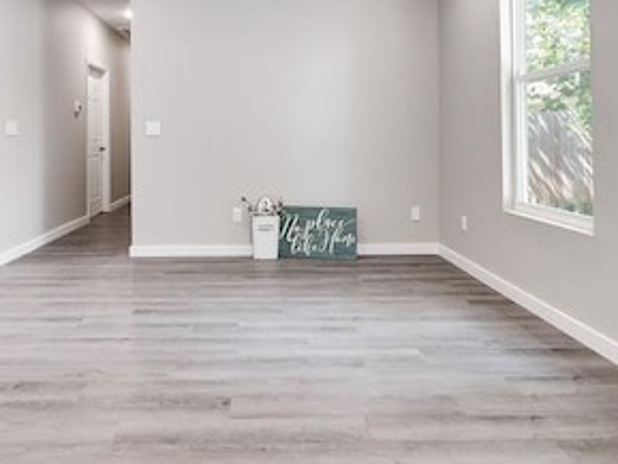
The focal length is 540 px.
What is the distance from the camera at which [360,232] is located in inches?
190

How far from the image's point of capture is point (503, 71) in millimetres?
3501

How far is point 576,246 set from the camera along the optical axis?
9.59 feet

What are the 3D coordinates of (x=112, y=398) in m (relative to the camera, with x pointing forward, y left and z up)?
(2.20, 0.78, -0.63)

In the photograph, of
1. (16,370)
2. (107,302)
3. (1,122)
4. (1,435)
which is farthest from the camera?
(1,122)

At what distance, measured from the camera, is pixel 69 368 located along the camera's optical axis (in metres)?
2.45

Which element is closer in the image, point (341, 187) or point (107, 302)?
point (107, 302)

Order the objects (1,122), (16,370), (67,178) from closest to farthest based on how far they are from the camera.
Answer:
(16,370), (1,122), (67,178)

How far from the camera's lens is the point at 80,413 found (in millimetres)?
2081

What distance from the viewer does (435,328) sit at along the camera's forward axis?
308cm

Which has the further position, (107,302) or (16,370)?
(107,302)

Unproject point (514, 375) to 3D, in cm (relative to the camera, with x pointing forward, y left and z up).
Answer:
(253, -86, -58)

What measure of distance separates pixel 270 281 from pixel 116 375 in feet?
5.45

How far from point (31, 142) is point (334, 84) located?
282 cm

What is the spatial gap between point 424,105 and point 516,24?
1.32 metres

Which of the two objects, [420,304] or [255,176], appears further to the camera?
[255,176]

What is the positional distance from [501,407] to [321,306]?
135cm

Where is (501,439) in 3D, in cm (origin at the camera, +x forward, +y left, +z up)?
(203, -63, -67)

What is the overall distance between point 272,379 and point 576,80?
2.18 meters

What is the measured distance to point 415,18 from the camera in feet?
15.0

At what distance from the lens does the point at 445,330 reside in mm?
3056

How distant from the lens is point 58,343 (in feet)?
8.99

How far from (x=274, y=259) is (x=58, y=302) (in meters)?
1.76
